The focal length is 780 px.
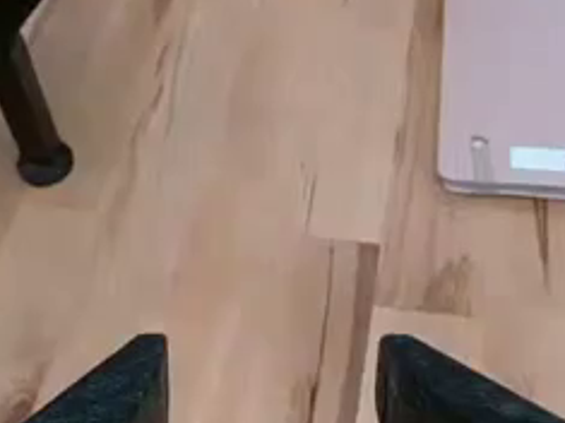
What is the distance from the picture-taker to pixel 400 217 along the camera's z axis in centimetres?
36.3

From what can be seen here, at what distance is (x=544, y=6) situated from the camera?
438 mm

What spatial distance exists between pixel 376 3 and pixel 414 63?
2.08 inches

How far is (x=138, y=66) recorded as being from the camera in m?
0.433

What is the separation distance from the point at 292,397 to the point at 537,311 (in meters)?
0.108

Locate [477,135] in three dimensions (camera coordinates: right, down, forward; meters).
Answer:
(0.092, -0.036, 0.383)

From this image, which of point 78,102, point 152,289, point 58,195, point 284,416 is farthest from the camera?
point 78,102

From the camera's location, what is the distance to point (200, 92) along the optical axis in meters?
0.418

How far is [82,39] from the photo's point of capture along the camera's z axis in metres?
0.450

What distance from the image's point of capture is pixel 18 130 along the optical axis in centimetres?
36.9

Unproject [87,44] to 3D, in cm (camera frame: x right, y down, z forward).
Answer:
(-11.4, -9.7, 44.7)

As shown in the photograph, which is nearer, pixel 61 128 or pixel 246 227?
pixel 246 227

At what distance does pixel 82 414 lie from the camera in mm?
76

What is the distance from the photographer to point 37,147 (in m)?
0.376

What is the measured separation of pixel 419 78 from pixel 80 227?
0.190 metres

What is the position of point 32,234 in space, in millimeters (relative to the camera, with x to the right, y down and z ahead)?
(-122, 11, 368)

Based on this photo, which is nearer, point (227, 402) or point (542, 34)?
point (227, 402)

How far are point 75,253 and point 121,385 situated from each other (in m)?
0.287

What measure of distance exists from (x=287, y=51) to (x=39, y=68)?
0.141 meters

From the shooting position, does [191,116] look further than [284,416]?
Yes

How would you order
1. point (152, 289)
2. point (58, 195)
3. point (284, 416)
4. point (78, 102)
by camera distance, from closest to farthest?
point (284, 416) → point (152, 289) → point (58, 195) → point (78, 102)

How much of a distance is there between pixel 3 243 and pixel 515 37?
28.4 centimetres

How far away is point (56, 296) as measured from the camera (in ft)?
1.139
